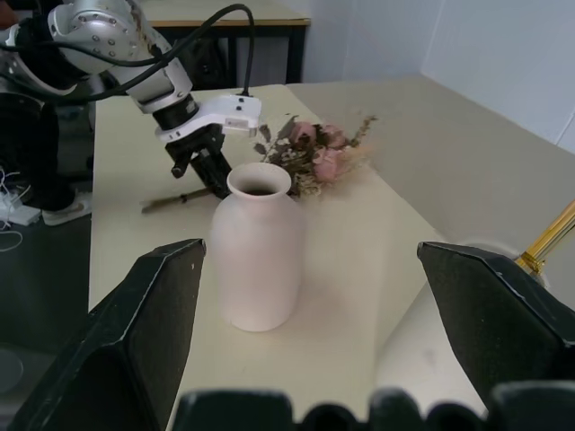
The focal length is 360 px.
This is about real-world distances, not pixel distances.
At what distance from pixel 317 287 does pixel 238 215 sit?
143mm

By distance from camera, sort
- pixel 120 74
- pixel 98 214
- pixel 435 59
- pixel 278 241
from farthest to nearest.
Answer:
1. pixel 435 59
2. pixel 98 214
3. pixel 120 74
4. pixel 278 241

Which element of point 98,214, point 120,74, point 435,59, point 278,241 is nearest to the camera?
point 278,241

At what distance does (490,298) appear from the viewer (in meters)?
0.072

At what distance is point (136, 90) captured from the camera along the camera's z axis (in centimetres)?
35.1

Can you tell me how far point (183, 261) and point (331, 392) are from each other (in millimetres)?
241

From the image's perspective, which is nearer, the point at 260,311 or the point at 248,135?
the point at 260,311

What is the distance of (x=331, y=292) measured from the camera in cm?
35.9

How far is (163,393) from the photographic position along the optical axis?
6.9 centimetres

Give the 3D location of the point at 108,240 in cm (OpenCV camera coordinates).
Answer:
(-19.5, 2.8, 39.4)

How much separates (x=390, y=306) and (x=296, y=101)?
1.766ft

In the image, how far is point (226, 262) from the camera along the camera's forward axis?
280 mm

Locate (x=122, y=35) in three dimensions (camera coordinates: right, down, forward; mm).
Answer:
(-140, -158, 307)

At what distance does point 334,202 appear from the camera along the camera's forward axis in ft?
1.569

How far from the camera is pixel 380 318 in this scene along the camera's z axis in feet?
1.111

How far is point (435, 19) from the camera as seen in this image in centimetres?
82.9

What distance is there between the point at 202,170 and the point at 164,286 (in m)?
0.373

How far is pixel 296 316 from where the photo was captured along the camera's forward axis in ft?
1.090

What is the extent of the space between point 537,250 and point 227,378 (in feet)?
0.763

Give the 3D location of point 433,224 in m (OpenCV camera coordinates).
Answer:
(0.196, 0.011, 0.461)

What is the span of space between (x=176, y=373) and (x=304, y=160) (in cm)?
42.0

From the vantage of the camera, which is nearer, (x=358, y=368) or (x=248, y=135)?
(x=358, y=368)

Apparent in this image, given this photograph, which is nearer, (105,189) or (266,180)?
(266,180)
